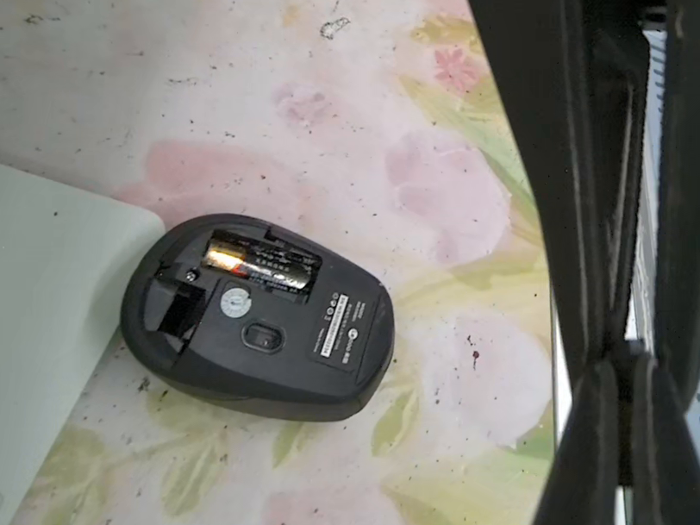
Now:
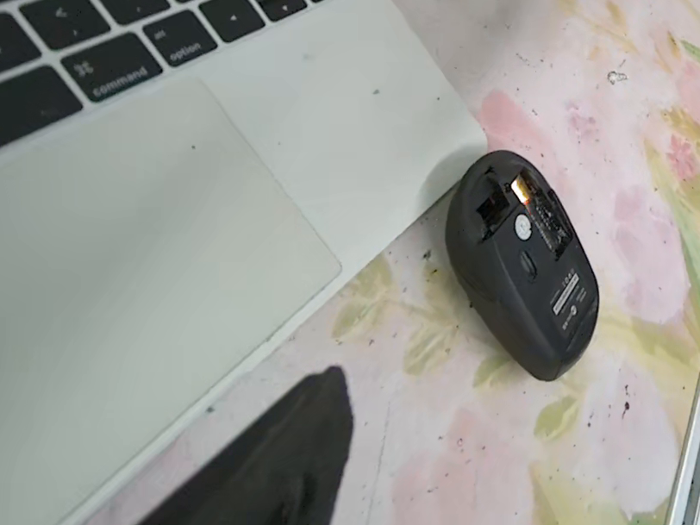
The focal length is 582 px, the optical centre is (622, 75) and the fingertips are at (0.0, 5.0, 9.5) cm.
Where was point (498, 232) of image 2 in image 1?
[200, 331]
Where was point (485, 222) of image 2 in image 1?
[174, 334]
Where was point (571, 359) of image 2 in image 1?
[371, 381]
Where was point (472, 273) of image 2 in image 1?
[202, 380]
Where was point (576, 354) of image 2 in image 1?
[376, 373]
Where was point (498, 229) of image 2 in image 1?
[198, 328]
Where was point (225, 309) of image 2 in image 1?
out of view
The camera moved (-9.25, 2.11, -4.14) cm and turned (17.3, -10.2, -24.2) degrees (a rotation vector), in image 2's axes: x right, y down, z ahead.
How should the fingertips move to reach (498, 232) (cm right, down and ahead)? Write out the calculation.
In image 1: (200, 331)
Lens distortion: small
Without the rotation = (200, 331) rotated by (-17.3, 10.2, 24.2) degrees = (195, 328)
Parallax in x = 195 − 498 = -303 px
Pixels from centre = 195 − 622 = -427 px
Depth = (focal length × move right − pixels from centre × move ahead) / parallax = (582 × (-9.25) − (-427) × (-4.14)) / (-303) = (-5383.5 − 1767.78) / (-303) = -7151.28 / (-303) = 23.6 cm
Right of the camera ≈ -5.0 cm
Down from the camera ≈ 6.0 cm
From the fingertips = (right, down, depth) − fingertips = (-5.0, 6.0, 23.6) − (0.0, 5.0, 9.5) = (-5.0, 1.0, 14.1) cm
Between the fingers? no
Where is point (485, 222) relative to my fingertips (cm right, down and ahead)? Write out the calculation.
In image 1: (174, 334)
Lens distortion: small
Without the rotation = (174, 334) rotated by (-17.3, 10.2, 24.2) degrees = (174, 319)
Parallax in x = 174 − 485 = -311 px
Pixels from centre = 174 − 622 = -448 px
Depth = (focal length × move right − pixels from centre × move ahead) / parallax = (582 × (-9.25) − (-448) × (-4.14)) / (-311) = (-5383.5 − 1854.72) / (-311) = -7238.22 / (-311) = 23.3 cm
Right of the camera ≈ -5.4 cm
Down from the camera ≈ 5.5 cm
From the fingertips = (right, down, depth) − fingertips = (-5.4, 5.5, 23.3) − (0.0, 5.0, 9.5) = (-5.4, 0.5, 13.8) cm
Between the fingers? no
